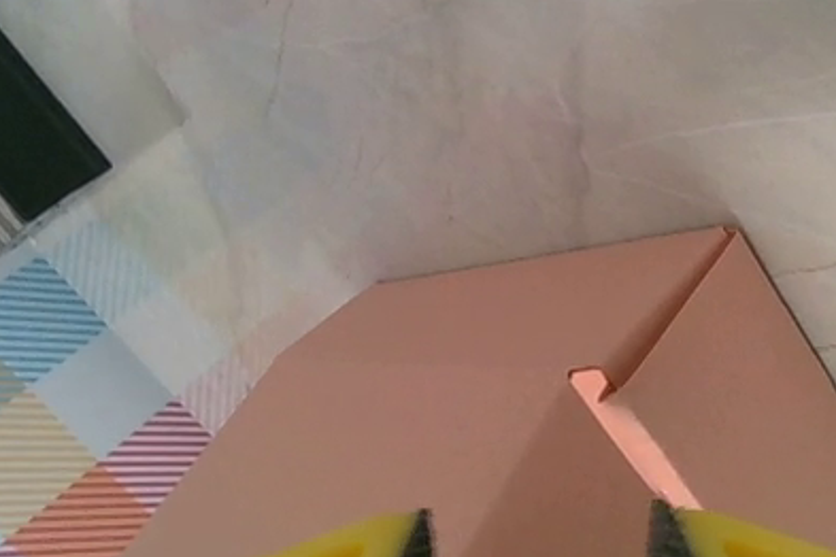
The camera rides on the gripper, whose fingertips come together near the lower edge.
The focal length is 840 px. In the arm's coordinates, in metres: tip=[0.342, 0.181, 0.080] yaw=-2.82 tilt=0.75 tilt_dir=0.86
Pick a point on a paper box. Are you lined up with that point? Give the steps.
Paper box: at (432, 396)
Going straight down, the gripper lands at: (820, 205)
Error right in the image ≈ -0.044 m
Error up in the image ≈ -0.041 m
Image right, in the arm's axes = (cos(yaw), sin(yaw)) = (cos(-2.82), sin(-2.82)) = (-0.949, -0.316)
Image up, in the arm's axes = (-sin(yaw), cos(yaw)) = (0.316, -0.949)
Move = error right × image right + error up × image up = -0.044 × (-0.949, -0.316) + (-0.041) × (0.316, -0.949) = (0.029, 0.053) m
Target = tip + move = (0.342, 0.181) + (0.029, 0.053) = (0.371, 0.234) m
Length of the move = √(0.029² + 0.053²) = 0.060 m
Lined up (within 0.02 m)? 0.060 ≥ 0.02, so no
